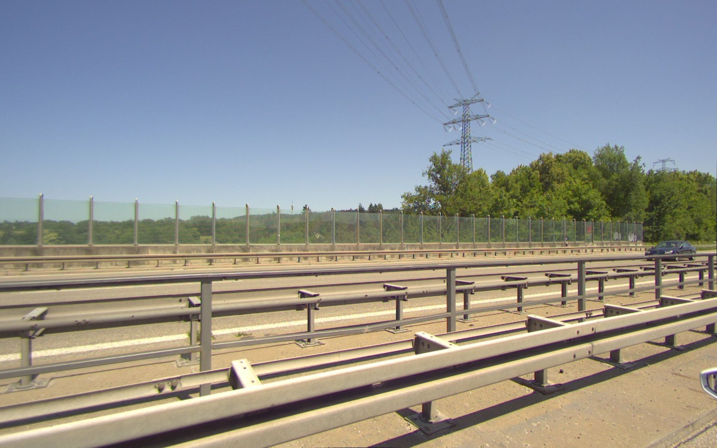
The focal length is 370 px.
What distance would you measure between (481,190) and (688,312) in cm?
6047

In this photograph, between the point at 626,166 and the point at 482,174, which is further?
the point at 482,174

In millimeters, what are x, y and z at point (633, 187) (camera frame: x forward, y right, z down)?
(50328, 37223, -5127)

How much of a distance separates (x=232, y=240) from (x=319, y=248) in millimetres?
5782

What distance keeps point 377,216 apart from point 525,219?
17.9 m

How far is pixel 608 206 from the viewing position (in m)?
50.5

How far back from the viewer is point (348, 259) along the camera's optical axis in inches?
972

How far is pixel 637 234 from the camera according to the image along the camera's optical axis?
49.5m

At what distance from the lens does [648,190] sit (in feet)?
186

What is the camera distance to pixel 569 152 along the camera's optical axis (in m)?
74.3

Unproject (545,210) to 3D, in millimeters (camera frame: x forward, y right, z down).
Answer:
(43423, 21718, -1909)

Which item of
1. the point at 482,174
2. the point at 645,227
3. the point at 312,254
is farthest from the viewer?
the point at 482,174

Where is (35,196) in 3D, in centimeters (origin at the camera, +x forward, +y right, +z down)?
(1801, -1595, -140)

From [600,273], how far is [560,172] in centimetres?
6005

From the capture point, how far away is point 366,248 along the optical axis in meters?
26.0

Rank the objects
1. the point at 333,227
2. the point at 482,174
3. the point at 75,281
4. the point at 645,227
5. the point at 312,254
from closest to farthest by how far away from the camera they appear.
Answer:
the point at 75,281 → the point at 312,254 → the point at 333,227 → the point at 645,227 → the point at 482,174

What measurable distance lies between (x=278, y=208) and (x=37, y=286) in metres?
14.0

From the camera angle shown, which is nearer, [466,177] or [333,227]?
[333,227]

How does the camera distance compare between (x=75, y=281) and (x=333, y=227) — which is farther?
(x=333, y=227)

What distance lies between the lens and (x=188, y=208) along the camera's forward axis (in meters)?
21.6

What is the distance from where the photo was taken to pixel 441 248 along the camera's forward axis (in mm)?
29688

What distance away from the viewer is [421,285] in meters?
5.81

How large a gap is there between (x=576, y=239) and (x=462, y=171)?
2214 cm
